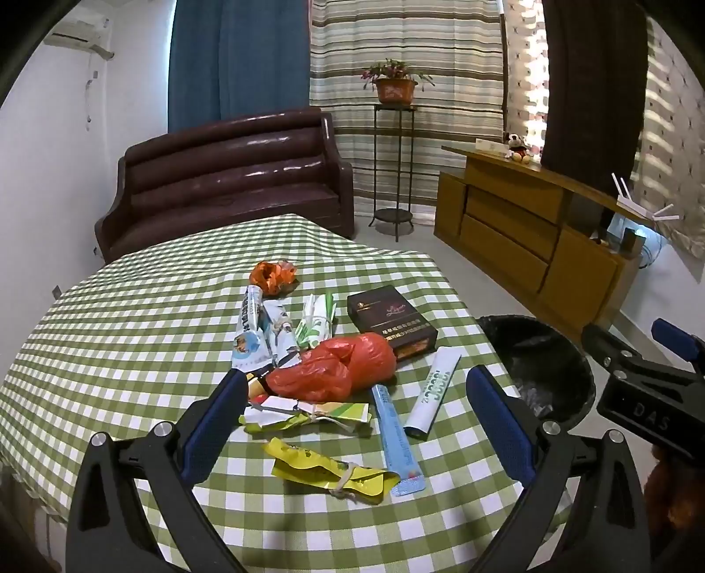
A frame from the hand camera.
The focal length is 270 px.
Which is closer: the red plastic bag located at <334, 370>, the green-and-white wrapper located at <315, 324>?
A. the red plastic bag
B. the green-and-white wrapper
A
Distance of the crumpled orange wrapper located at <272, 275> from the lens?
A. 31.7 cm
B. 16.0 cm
A
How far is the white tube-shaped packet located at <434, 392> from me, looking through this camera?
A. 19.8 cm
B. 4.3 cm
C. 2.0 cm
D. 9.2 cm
A
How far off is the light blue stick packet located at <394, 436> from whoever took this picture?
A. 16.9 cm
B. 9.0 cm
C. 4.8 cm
A
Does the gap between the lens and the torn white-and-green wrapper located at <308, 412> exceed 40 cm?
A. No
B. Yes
A
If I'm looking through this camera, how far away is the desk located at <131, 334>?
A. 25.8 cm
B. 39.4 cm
A
